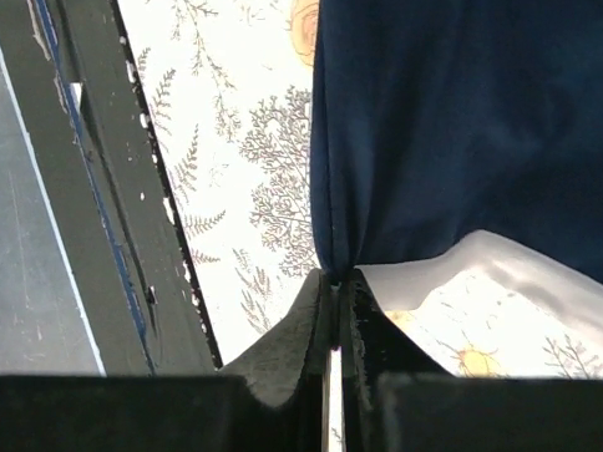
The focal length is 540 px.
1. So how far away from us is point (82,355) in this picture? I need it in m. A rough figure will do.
0.40
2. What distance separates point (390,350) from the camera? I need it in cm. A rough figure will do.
9
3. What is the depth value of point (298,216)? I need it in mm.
237
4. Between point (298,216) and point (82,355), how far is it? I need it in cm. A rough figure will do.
24
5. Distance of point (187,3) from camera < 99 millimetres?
Nope.
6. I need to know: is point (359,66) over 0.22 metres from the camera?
Nope.
